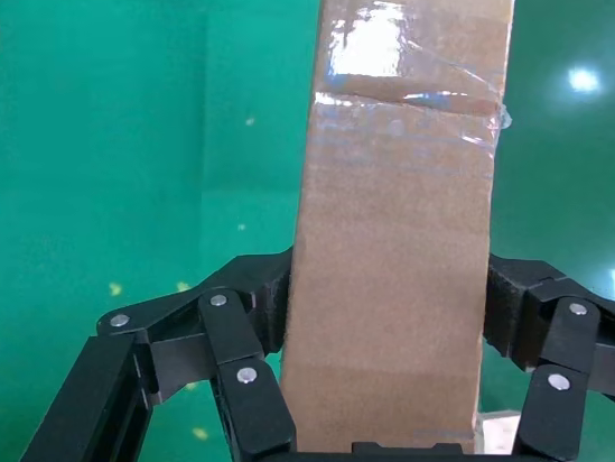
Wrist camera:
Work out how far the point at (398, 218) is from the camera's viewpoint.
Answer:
I'd estimate 4.9 in.
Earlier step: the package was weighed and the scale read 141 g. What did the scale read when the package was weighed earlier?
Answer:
The scale read 141 g.
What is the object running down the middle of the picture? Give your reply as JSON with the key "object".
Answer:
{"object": "brown cardboard box"}
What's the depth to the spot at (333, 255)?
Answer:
I'd say 5.0 in.
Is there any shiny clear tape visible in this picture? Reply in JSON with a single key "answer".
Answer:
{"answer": "yes"}
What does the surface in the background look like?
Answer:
It is a smooth green surface with some glare and a few small pale yellowish spots.
